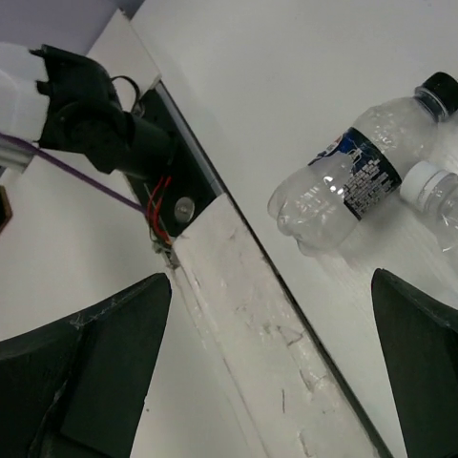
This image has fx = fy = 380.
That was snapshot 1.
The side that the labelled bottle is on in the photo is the right.
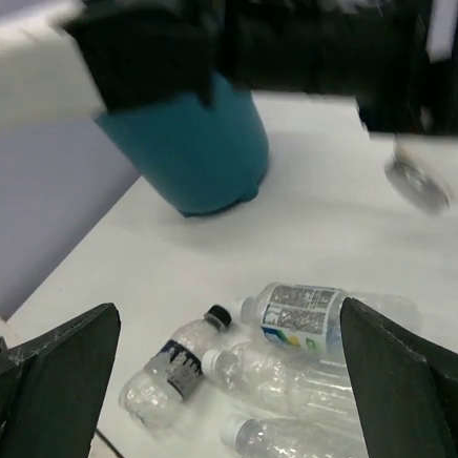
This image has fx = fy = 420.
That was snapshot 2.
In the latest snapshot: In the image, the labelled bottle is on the left.
